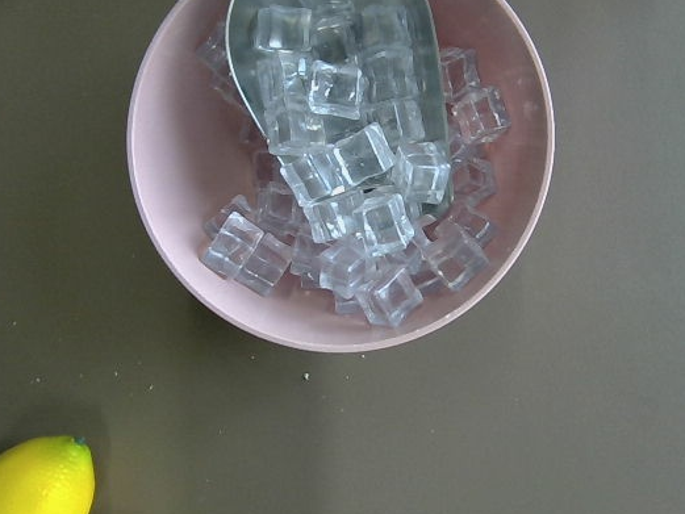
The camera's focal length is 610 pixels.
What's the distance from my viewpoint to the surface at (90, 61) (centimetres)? 39.2 centimetres.
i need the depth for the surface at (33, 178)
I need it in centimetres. 39.6 centimetres.
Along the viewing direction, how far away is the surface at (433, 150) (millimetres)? 287 millimetres.
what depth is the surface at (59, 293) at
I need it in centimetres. 39.5 centimetres.
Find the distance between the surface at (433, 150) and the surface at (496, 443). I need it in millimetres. 192 millimetres.
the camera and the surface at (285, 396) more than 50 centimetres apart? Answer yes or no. No.
